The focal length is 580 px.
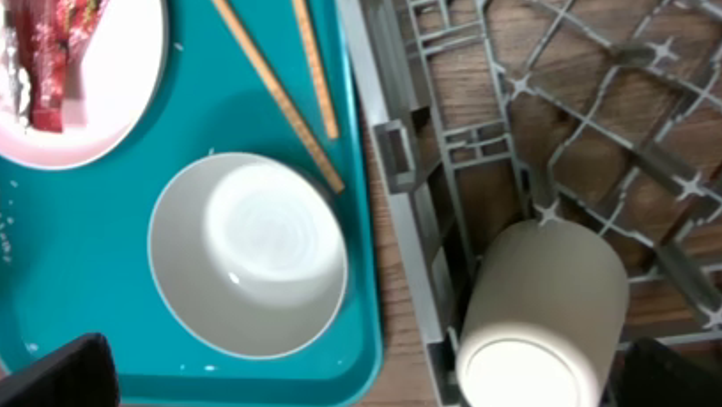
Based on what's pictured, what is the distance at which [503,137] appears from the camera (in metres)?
0.291

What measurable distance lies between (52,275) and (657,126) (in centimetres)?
40.7

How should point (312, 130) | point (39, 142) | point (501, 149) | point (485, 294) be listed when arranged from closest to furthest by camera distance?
1. point (485, 294)
2. point (501, 149)
3. point (312, 130)
4. point (39, 142)

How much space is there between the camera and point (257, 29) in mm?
333

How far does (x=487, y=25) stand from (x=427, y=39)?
32 mm

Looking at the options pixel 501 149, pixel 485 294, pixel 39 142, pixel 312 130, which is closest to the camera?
pixel 485 294

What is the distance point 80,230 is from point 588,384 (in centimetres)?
34.0

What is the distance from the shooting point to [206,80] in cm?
35.0

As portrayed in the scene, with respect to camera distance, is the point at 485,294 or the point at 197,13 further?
the point at 197,13

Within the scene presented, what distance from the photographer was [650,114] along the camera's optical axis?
0.949ft

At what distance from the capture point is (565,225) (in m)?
0.280

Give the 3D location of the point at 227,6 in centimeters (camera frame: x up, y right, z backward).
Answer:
(11.7, -7.9, -33.1)

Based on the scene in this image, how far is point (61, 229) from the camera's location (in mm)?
409

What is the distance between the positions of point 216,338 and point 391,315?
0.105m

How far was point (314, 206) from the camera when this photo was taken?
13.68 inches

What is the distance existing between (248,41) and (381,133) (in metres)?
0.141

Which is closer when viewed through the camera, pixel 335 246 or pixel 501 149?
pixel 501 149

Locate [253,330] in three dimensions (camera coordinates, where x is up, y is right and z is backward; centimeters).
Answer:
(-7.5, -6.5, -35.3)

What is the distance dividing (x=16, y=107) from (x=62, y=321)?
0.166 m

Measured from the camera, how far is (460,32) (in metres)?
0.298

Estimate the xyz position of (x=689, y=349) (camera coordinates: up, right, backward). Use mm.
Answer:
(-76, 171, -303)

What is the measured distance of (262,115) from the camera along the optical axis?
34.6 cm
